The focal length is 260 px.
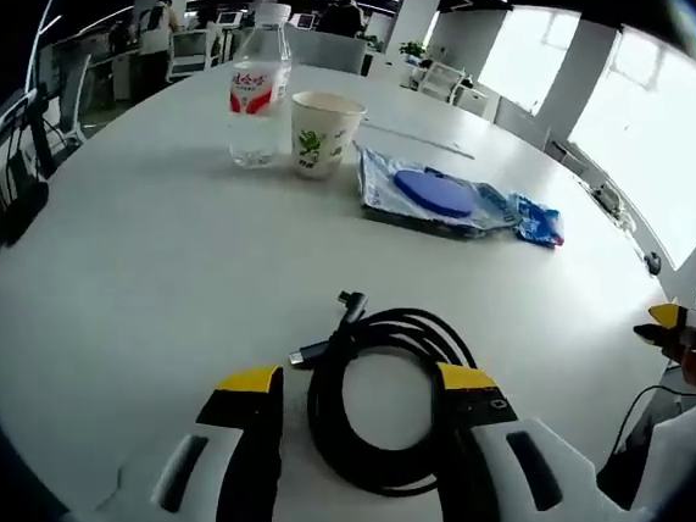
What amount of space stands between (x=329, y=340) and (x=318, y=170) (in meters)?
0.175

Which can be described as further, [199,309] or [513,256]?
[513,256]

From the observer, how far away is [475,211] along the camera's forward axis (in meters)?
0.283

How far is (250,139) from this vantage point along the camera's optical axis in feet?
0.731

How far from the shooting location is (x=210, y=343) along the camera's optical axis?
0.440 feet

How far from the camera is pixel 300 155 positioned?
0.784ft

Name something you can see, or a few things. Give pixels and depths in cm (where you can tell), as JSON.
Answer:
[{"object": "white table", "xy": [131, 282]}, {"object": "small blue packet", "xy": [538, 222], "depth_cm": 32.0}, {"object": "clear pouch", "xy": [429, 196]}, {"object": "coiled black cable", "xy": [387, 398]}]

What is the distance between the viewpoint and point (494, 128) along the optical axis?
0.800 m

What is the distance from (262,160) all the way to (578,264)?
504mm

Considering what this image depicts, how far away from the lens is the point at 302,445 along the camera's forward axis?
11.0 centimetres

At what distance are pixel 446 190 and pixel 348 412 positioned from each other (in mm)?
259

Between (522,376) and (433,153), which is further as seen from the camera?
(433,153)

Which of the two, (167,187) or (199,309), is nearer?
(199,309)

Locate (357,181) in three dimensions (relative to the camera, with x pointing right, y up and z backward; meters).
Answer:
(0.011, 0.089, -0.277)

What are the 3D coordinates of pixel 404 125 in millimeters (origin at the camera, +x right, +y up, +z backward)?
(112, 274, -460)

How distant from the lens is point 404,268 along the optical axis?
208 millimetres

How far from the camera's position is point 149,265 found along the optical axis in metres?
0.152

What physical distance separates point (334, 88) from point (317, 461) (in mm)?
706
